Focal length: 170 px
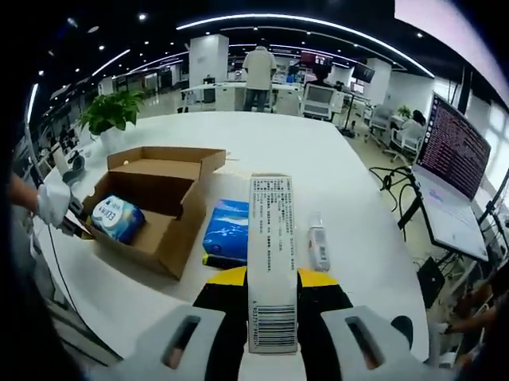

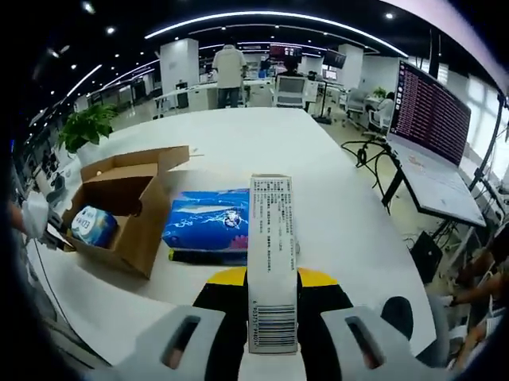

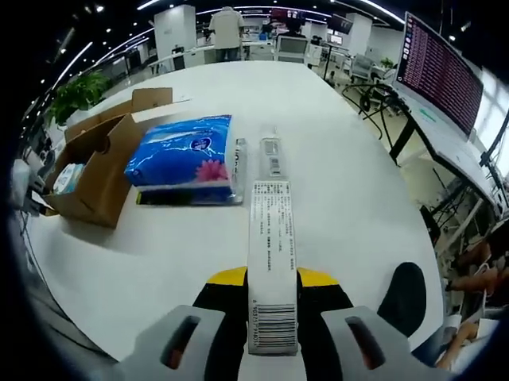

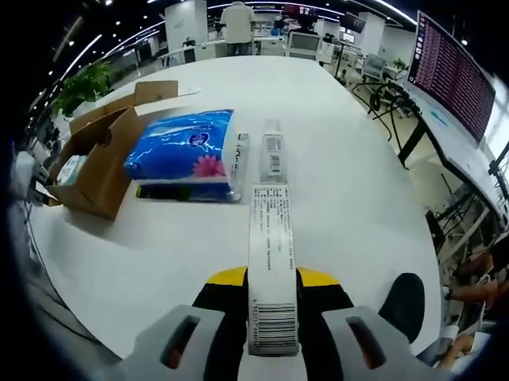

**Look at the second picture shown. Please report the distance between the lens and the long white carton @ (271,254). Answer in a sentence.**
In camera coordinates, the long white carton @ (271,254) has a depth of 8.9 cm.

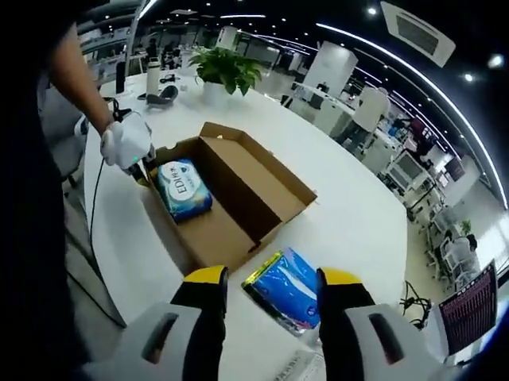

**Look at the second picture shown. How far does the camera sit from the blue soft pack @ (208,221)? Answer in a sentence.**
The distance between the lens and the blue soft pack @ (208,221) is 21.1 cm.

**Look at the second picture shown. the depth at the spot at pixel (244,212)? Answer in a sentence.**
The camera depth at the spot at pixel (244,212) is 22.5 cm.

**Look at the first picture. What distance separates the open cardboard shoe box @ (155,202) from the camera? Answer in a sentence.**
Relative to the camera, the open cardboard shoe box @ (155,202) sits at a depth of 31.3 cm.

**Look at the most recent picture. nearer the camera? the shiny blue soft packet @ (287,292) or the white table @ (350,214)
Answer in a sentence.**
Of the shiny blue soft packet @ (287,292) and the white table @ (350,214), the one in front from the camera's view is the shiny blue soft packet.

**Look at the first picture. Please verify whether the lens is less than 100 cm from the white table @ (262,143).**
yep

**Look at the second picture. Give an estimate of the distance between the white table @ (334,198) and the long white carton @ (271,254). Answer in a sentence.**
The actual distance between the white table @ (334,198) and the long white carton @ (271,254) is close to 28.9 cm.

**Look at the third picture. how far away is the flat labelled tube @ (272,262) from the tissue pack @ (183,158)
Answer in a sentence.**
The distance separating the tissue pack @ (183,158) and the flat labelled tube @ (272,262) is roughly 13.2 cm.

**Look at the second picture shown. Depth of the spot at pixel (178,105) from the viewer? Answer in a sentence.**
The spot at pixel (178,105) sits 346.0 cm from the camera.

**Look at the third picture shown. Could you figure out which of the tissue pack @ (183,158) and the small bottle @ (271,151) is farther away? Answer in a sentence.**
Of the tissue pack @ (183,158) and the small bottle @ (271,151), the camera is farther from the small bottle.

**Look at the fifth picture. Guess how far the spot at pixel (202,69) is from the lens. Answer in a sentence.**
The spot at pixel (202,69) has a depth from the camera of 59.0 cm.

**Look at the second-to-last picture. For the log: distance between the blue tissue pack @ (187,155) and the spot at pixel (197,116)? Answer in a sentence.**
Measured in 3D, the distance from the blue tissue pack @ (187,155) to the spot at pixel (197,116) is 6.3 cm.

